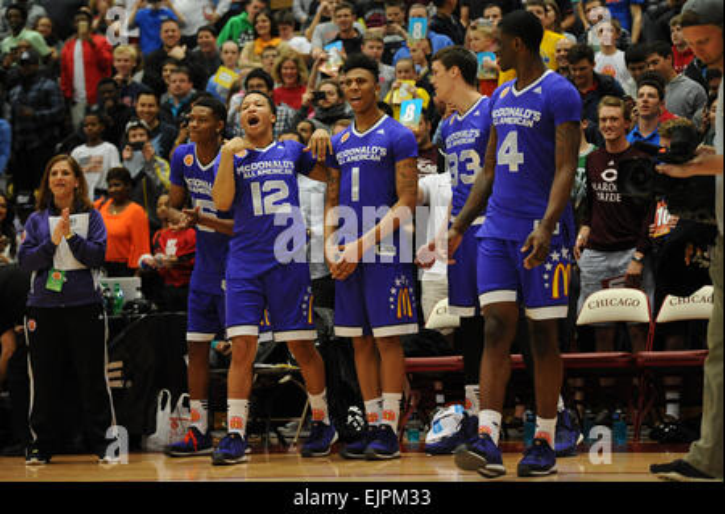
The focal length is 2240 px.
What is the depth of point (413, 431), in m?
18.58
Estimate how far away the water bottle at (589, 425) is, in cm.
1735.6
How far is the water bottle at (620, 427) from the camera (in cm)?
1620.8
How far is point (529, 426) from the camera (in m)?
16.25
